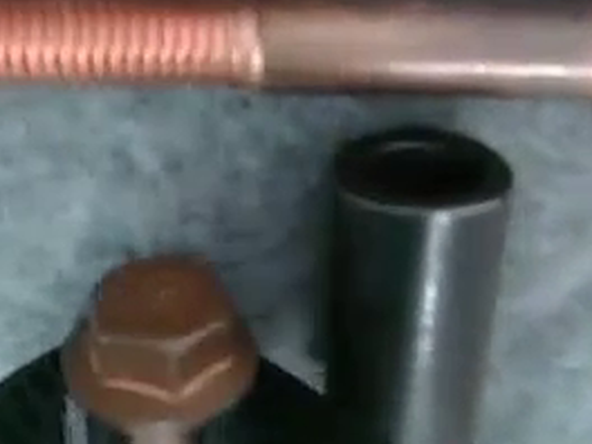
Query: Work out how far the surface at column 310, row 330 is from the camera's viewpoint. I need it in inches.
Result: 4.8 inches
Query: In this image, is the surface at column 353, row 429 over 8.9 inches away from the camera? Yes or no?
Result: no
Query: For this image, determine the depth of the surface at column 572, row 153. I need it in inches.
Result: 4.5 inches
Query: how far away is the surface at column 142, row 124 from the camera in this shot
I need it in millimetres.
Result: 103 millimetres
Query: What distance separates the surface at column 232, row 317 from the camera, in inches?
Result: 3.8 inches
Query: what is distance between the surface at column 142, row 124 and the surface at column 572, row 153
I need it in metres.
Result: 0.047 metres
